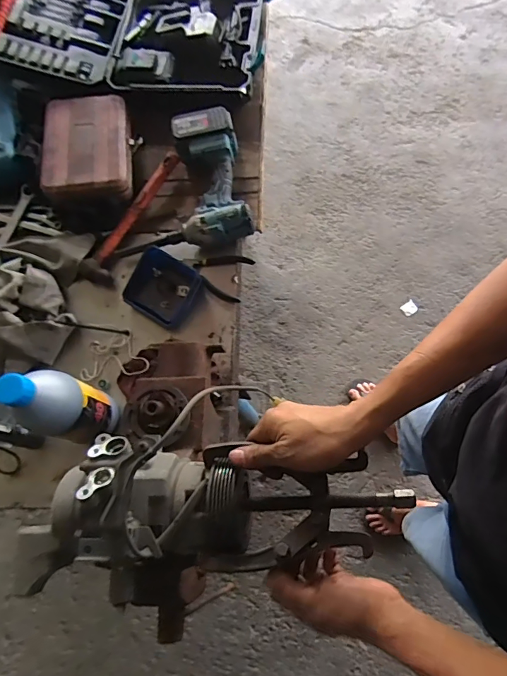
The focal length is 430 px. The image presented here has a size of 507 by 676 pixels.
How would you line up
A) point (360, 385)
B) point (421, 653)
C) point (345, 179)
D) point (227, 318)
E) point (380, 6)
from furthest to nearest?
point (380, 6), point (345, 179), point (360, 385), point (227, 318), point (421, 653)

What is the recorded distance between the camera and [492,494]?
391 millimetres

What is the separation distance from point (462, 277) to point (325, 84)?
0.966m

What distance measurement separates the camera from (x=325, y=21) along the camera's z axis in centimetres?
190.0

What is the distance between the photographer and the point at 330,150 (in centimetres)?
173.1

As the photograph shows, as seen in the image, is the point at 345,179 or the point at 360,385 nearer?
the point at 360,385

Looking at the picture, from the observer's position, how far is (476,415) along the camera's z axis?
0.453 meters

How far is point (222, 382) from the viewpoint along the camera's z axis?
745mm

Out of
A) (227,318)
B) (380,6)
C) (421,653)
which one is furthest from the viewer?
(380,6)

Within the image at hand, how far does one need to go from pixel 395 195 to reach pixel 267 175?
1.636 ft

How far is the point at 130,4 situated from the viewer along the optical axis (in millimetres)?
1010

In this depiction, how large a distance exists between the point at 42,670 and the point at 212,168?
1489mm

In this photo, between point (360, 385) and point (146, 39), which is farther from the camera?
point (360, 385)

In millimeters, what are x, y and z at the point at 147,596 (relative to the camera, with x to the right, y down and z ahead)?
(-129, 326, 528)

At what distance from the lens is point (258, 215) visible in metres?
0.848

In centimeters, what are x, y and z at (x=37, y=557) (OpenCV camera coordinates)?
(-20.4, 21.6, 42.8)

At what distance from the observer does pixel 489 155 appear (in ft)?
5.241

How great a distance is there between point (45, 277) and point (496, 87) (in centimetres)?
179.7

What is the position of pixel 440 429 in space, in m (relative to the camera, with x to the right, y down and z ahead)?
(0.240, 0.118, 0.504)

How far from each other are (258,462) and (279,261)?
4.210 ft

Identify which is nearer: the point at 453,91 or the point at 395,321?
the point at 395,321

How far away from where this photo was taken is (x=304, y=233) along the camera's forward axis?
65.09 inches

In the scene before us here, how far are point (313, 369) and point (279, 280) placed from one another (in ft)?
1.175
